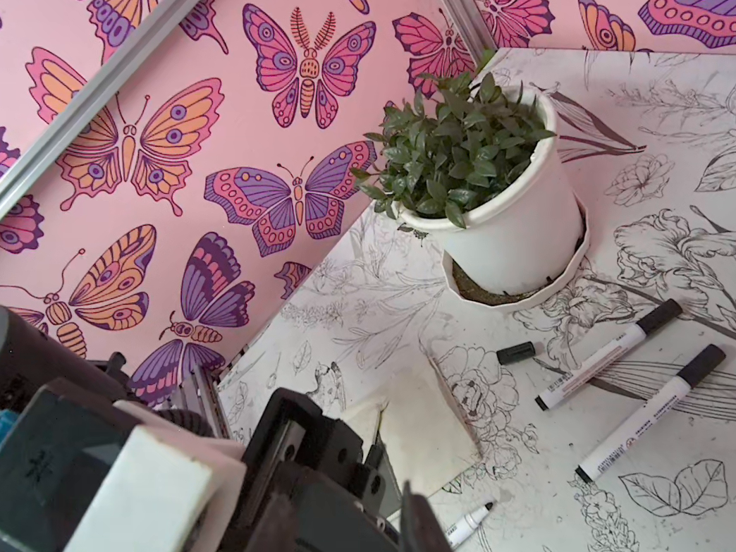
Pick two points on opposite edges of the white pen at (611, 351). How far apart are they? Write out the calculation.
Physical size ≈ 13.8 cm
Edges: (539, 405), (677, 303)
Apparent size = sqrt((677 - 539)^2 + (405 - 303)^2) = 172 px
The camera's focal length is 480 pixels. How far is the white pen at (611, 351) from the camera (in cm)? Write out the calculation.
Distance from the camera = focal length * physical size / apparent size = 480 * 13.8 / 172 = 38.5 cm
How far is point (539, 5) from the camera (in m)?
0.69
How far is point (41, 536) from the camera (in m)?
0.09
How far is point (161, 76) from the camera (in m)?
0.66
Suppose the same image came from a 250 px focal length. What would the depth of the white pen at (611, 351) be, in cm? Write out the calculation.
Distance from the camera = focal length * physical size / apparent size = 250 * 13.8 / 172 = 20.1 cm
